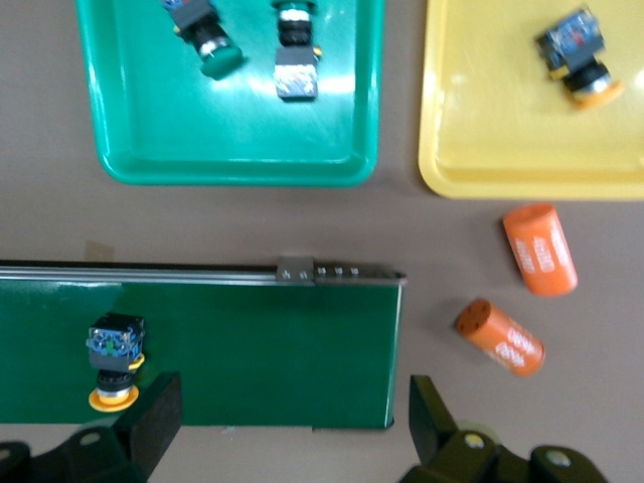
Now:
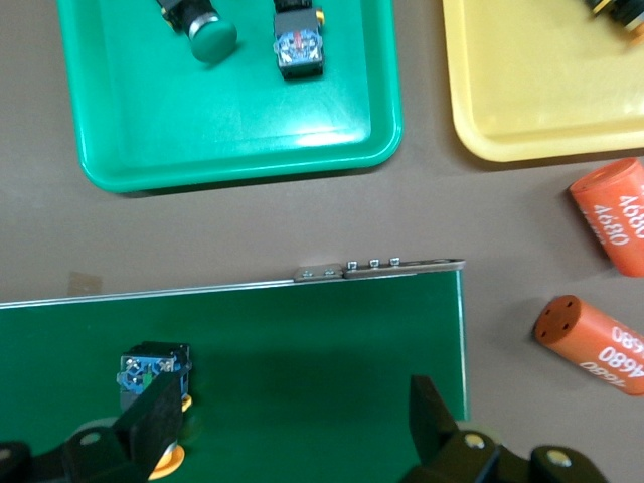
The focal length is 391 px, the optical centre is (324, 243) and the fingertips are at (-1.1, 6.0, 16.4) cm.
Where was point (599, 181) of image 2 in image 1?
[522, 220]
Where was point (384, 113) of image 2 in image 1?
[363, 146]
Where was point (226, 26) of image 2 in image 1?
[234, 52]
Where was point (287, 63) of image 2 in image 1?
[285, 94]
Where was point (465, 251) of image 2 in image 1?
[413, 257]
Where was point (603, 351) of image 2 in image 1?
[499, 345]
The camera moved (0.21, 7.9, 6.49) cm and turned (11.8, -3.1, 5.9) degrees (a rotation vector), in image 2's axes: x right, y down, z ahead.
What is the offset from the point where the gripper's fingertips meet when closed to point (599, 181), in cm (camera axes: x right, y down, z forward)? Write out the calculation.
In image 1: (522, 220)
Lens distortion: small
With the camera's turn undone = (522, 220) rotated by (-11.8, 3.1, -5.9) degrees = (551, 279)
Shift in y = 279 − 181 = 98 px
Pixels from centre = 279 − 243 = 36 px
Depth = (focal length × move down − pixels from centre × move ahead) / shift = (391 × 7.9 − 36 × 6.49) / 98 = (3088.9 − 233.64) / 98 = 2855.26 / 98 = 29.1 cm
Right of the camera ≈ 20.7 cm
Down from the camera ≈ -4.7 cm
From the fingertips = (right, down, depth) − fingertips = (20.7, -4.7, 29.1) − (-1.1, 6.0, 16.4) = (21.8, -10.7, 12.7) cm
Between the fingers? no
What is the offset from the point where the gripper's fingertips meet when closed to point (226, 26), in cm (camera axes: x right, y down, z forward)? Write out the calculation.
In image 1: (234, 52)
Lens distortion: small
With the camera's turn undone = (234, 52) rotated by (-11.8, 3.1, -5.9) degrees = (248, 153)
Shift in y = 153 − 26 = 127 px
Pixels from centre = 153 − 243 = -90 px
Depth = (focal length × move down − pixels from centre × move ahead) / shift = (391 × 7.9 − (-90) × 6.49) / 127 = (3088.9 − (-584.1)) / 127 = 3673 / 127 = 28.9 cm
Right of the camera ≈ -7.3 cm
Down from the camera ≈ -16.2 cm
From the fingertips = (right, down, depth) − fingertips = (-7.3, -16.2, 28.9) − (-1.1, 6.0, 16.4) = (-6.2, -22.2, 12.5) cm
Between the fingers? no
